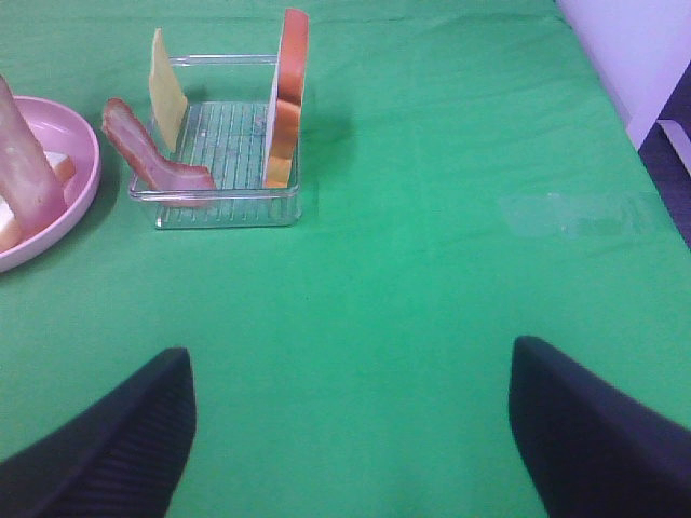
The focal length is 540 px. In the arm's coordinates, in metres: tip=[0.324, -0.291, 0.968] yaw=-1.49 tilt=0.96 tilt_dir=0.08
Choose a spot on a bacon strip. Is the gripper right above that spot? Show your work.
Bacon strip: pixel (29, 186)
Going straight down, the gripper lands: below the picture
Offset right in the picture ≈ -0.247 m
Offset up in the picture ≈ 0.243 m
Picture right, in the arm's axes = (cos(yaw), sin(yaw)) = (cos(-1.49), sin(-1.49)) = (0.081, -0.997)
Picture up, in the arm's axes = (-sin(yaw), cos(yaw)) = (0.997, 0.081)
Move = offset right · picture right + offset up · picture up = -0.247 · (0.081, -0.997) + 0.243 · (0.997, 0.081) = (0.222, 0.266) m
Goal = tip + move = (0.324, -0.291) + (0.222, 0.266) = (0.546, -0.025) m
Distance to move = √(0.222² + 0.266²) = 0.346 m
Lined up (within 0.02 m)? 0.346 ≥ 0.02, so no
